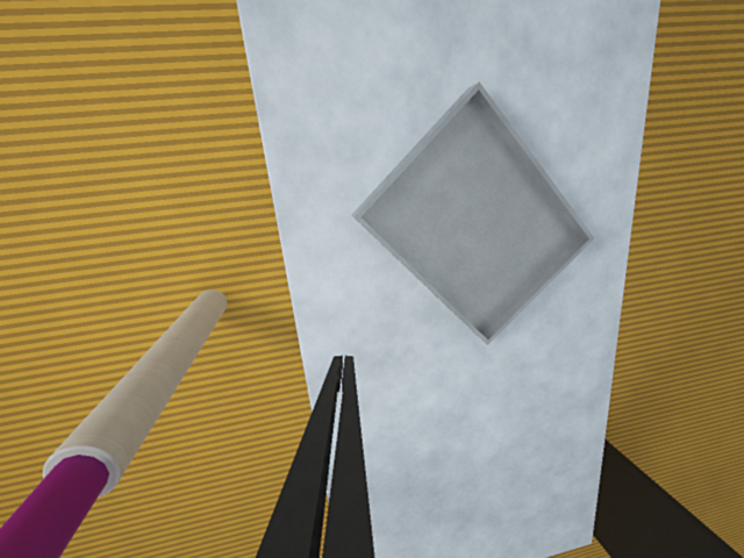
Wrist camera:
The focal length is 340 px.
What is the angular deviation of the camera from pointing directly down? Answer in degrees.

~19 degrees

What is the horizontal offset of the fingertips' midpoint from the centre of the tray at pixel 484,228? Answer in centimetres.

~22.1 cm

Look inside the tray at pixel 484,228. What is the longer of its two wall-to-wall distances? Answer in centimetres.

~26.6 cm

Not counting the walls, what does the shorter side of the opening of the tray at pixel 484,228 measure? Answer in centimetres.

~20.6 cm

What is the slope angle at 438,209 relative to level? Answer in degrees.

~0 degrees

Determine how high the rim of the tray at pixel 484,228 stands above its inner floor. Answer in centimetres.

~2.3 cm

